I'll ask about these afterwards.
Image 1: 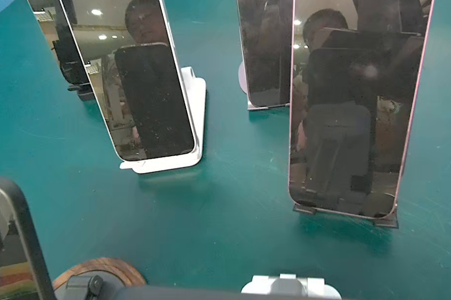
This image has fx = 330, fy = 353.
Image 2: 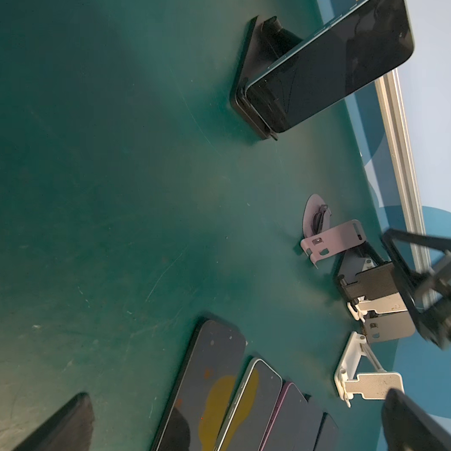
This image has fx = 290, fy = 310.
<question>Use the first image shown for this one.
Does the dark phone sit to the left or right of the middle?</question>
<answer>left</answer>
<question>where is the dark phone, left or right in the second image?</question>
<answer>right</answer>
